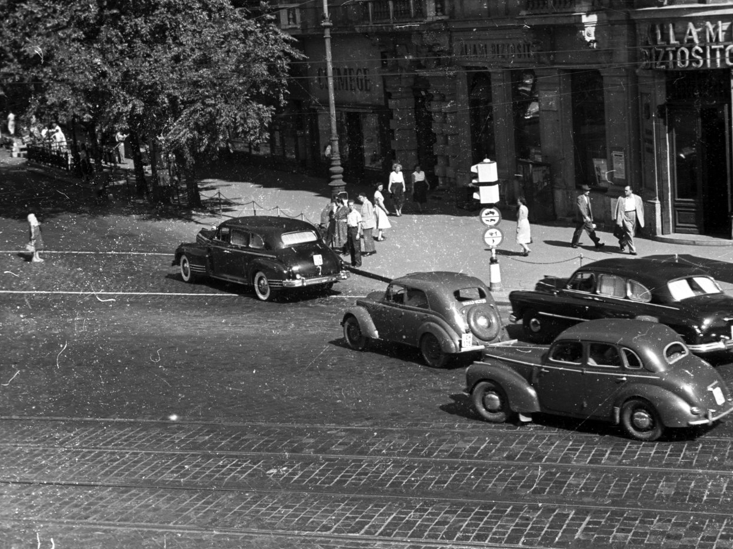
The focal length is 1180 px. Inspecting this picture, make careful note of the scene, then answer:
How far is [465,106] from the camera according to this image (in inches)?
1492

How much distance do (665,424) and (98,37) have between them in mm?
25316

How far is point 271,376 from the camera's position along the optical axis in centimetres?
1987

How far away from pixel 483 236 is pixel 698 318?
12005 mm

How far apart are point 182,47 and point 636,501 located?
1017 inches

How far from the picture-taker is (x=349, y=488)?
566 inches

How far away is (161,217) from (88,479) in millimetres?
23887

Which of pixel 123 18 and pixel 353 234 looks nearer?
pixel 353 234

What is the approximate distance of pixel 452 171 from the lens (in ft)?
129

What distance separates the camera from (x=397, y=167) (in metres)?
36.7

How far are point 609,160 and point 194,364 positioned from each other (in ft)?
48.9

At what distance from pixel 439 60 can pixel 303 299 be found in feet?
48.3

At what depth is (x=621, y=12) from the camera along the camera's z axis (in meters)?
29.6

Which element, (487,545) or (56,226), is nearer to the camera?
(487,545)

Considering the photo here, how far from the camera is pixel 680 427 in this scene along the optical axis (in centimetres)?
1528

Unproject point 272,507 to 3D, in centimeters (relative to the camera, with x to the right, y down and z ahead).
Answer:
(-111, 275, 1398)

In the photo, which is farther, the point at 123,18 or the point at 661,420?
the point at 123,18

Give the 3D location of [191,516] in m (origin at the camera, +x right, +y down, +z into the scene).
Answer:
(-2.05, 2.84, 13.92)

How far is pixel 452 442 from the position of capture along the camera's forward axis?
1579 cm

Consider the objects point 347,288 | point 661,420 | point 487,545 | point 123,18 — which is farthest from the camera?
point 123,18

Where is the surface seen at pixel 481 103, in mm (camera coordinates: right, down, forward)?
(3622, -5392, 37045)

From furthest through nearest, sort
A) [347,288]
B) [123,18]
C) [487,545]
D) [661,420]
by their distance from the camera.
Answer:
1. [123,18]
2. [347,288]
3. [661,420]
4. [487,545]

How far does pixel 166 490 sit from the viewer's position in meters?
14.9
